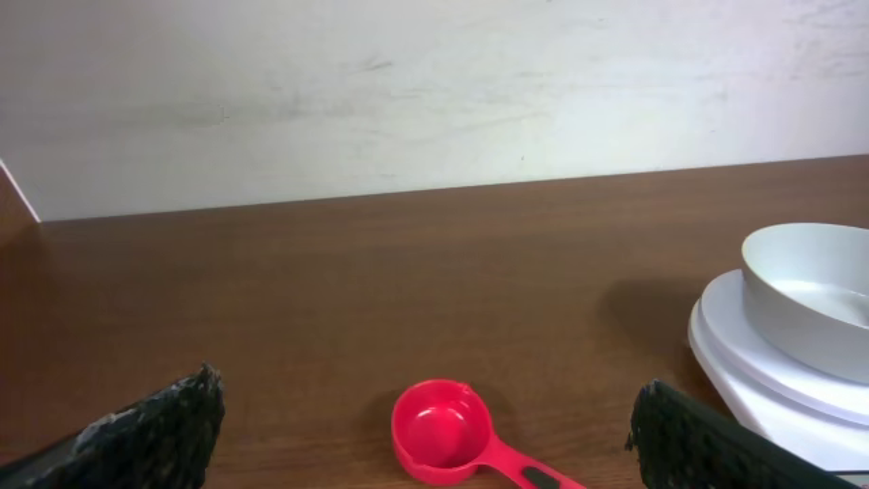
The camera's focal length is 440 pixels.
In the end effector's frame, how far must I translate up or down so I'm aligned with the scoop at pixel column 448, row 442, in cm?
down 15.5 cm
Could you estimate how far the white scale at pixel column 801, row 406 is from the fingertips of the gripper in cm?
26.9 cm
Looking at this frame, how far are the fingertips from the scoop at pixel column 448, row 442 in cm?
19.5 cm
